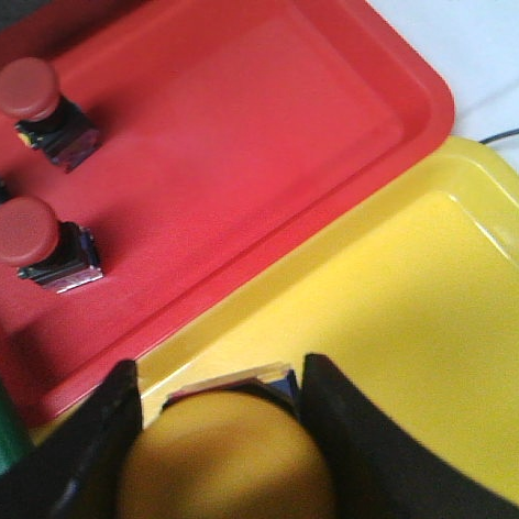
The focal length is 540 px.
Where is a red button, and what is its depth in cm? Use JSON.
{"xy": [22, 236], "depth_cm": 27.9}
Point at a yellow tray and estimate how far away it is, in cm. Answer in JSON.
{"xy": [435, 291], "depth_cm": 31.9}
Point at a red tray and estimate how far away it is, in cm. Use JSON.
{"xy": [255, 118], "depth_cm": 36.8}
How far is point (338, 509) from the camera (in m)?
0.088
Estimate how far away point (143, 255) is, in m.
0.347
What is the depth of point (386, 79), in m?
0.352
